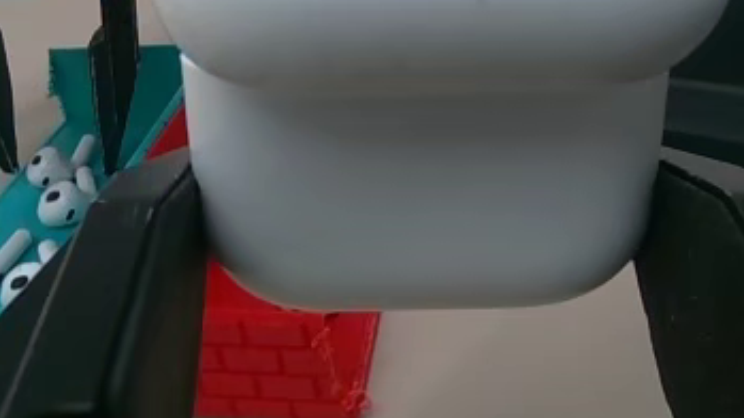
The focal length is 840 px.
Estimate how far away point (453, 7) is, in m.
0.068
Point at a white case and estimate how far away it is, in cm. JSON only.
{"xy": [433, 65], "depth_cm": 7.1}
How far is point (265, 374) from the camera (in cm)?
19.5
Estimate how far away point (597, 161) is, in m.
0.083
